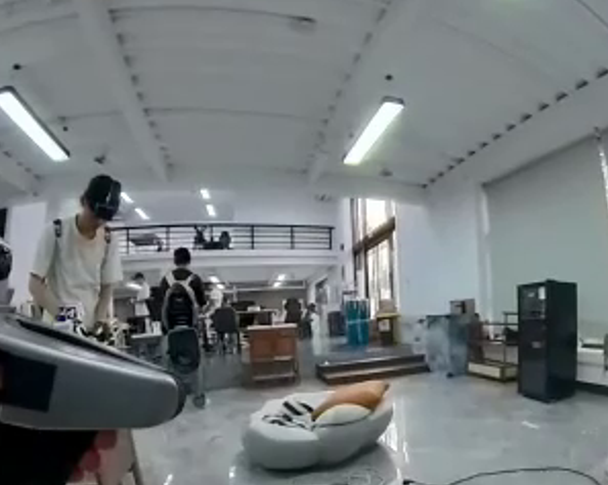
(1) Give me the depth of pixel [541, 136].
A) 13.4 ft
B) 8.9 ft
C) 20.1 ft
D) 5.9 ft
Solution: B)
(2) Give me the depth of pixel [336, 148].
A) 19.0 ft
B) 12.5 ft
Solution: B)
(3) Give me the depth of pixel [598, 240].
A) 6.9 ft
B) 11.3 ft
Solution: A)
(4) Give me the depth of pixel [475, 170].
A) 12.2 ft
B) 6.6 ft
Solution: A)
